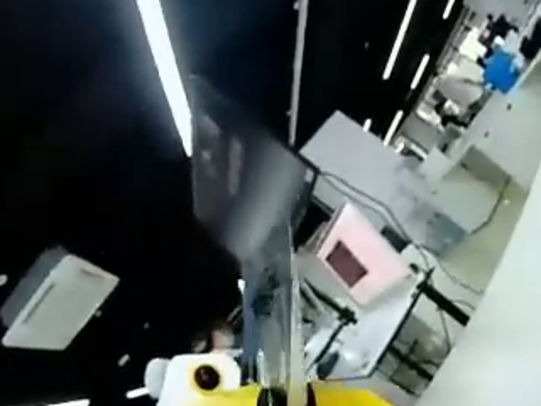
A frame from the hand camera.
Which is at a greater distance from the camera, the point at (234, 208) or the point at (464, 171)?
A. the point at (234, 208)
B. the point at (464, 171)
Answer:
B
Please estimate how far the point at (256, 26) lies from the point at (464, 171).
A. 2.57 m
B. 5.59 m
C. 1.18 m
Answer:
A
For this image, determine the depth of the point at (300, 400).
A. 0.09 m
B. 0.13 m
C. 0.06 m
D. 0.04 m
Answer:
A
